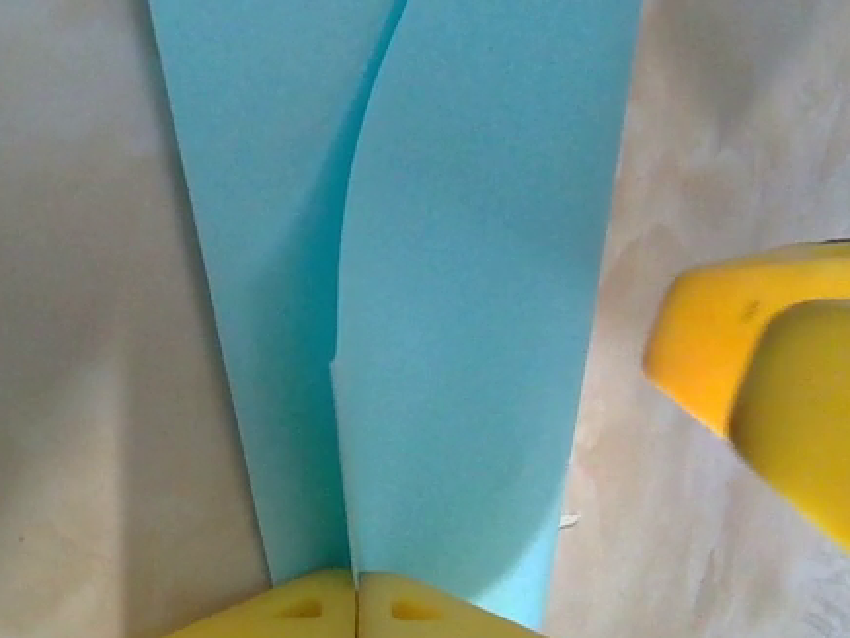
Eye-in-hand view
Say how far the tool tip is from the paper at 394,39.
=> Something like 6.7 centimeters.
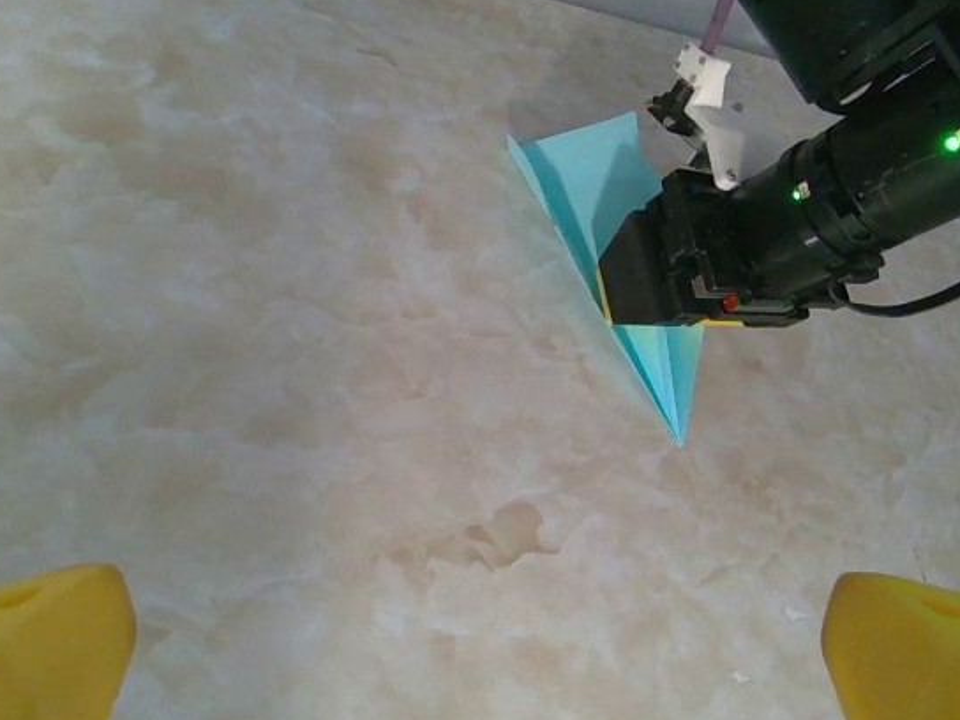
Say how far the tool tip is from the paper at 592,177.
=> Something like 35.3 centimeters.
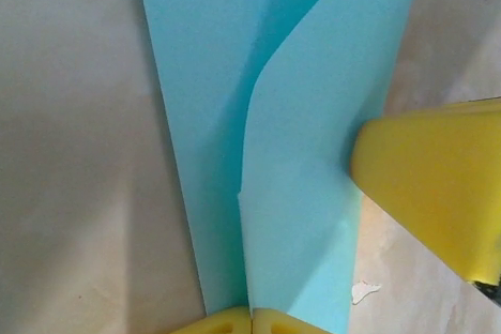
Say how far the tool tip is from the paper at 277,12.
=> Something like 6.8 centimeters.
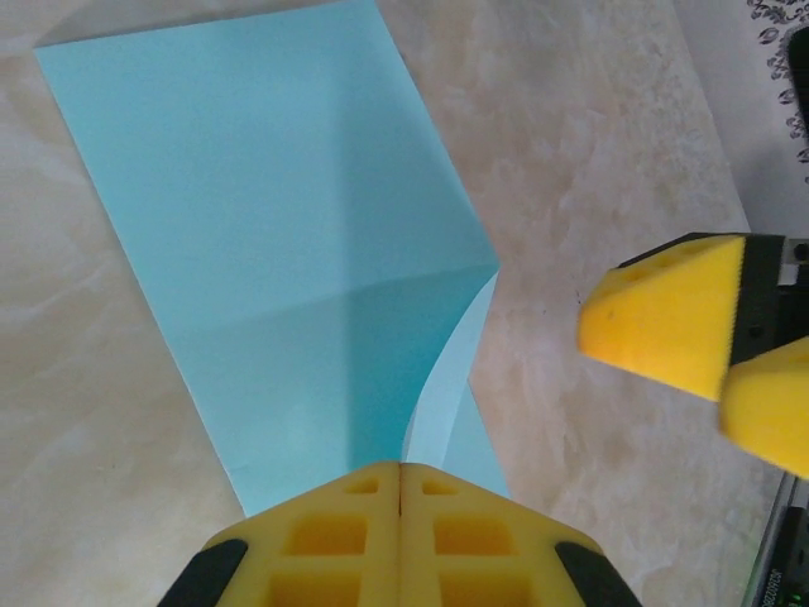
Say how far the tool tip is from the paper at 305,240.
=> Something like 9.0 centimeters.
